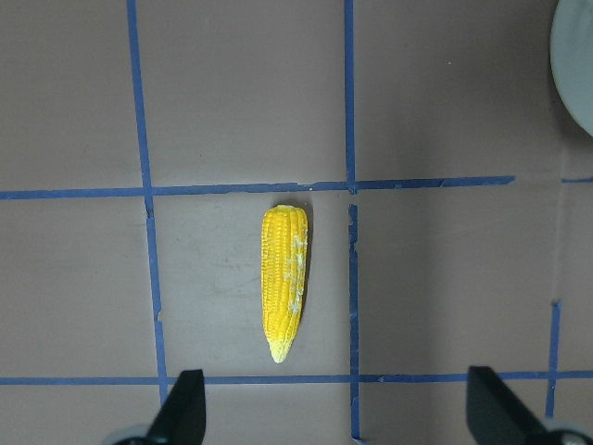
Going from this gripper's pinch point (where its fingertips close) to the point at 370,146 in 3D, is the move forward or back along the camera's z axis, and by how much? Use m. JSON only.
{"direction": "forward", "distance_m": 0.323}

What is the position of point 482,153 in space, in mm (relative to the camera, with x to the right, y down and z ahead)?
(203, -76, 480)

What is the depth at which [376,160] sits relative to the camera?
1.593 feet

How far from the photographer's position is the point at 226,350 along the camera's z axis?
1.739 feet

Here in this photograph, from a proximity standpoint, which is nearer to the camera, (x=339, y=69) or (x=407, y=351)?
(x=339, y=69)

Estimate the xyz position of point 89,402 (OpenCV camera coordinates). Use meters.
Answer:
(-0.271, 0.232, 0.547)

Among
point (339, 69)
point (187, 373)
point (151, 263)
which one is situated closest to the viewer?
point (187, 373)

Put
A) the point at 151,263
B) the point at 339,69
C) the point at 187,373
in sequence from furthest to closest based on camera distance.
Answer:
the point at 151,263 > the point at 339,69 > the point at 187,373

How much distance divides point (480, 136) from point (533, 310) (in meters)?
0.216

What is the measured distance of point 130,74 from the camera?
0.479 metres

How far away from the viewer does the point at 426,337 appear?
0.518 m

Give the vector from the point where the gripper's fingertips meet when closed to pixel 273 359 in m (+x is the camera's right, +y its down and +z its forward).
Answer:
(-0.043, 0.102, 0.340)

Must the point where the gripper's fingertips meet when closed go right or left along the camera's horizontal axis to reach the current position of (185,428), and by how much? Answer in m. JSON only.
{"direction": "left", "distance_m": 0.045}

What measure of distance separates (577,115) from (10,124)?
0.628 meters

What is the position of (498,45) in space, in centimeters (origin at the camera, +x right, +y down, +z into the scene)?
(21.3, -19.0, 46.1)

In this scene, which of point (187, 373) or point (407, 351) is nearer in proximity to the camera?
point (187, 373)

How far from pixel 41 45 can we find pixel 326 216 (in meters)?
0.373

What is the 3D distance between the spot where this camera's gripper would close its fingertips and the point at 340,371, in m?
0.391

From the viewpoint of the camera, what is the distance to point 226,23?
0.467 metres

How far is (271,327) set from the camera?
1.575 ft

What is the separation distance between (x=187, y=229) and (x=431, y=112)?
1.013 feet

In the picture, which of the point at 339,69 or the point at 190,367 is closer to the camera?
the point at 339,69

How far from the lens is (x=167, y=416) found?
0.115 meters

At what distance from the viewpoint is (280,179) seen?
0.493m

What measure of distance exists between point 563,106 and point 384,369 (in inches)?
14.34

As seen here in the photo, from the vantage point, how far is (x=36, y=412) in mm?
552

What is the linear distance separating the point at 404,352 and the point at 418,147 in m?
0.246
